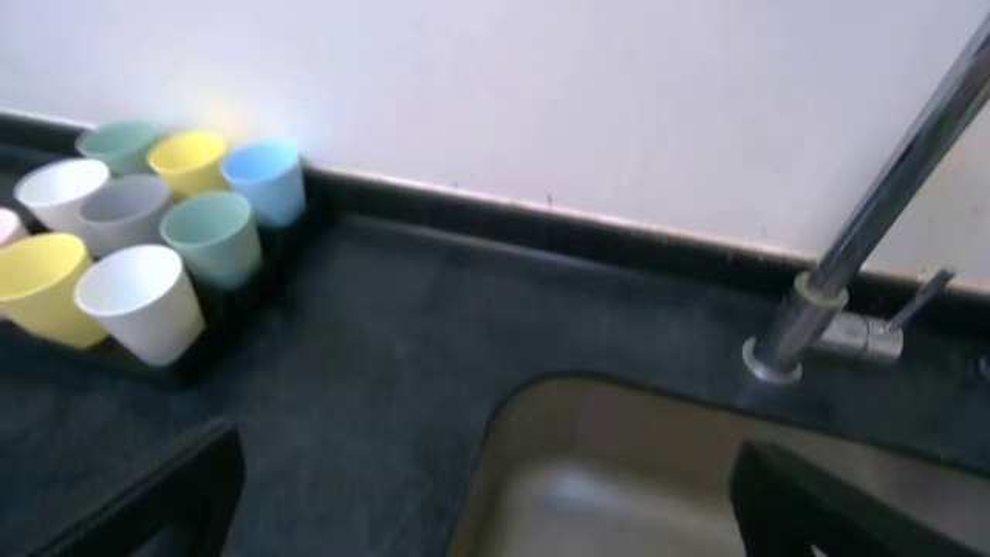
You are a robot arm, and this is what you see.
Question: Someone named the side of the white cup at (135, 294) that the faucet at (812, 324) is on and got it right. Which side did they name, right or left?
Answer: right

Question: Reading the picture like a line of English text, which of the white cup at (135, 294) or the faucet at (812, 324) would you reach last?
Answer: the faucet

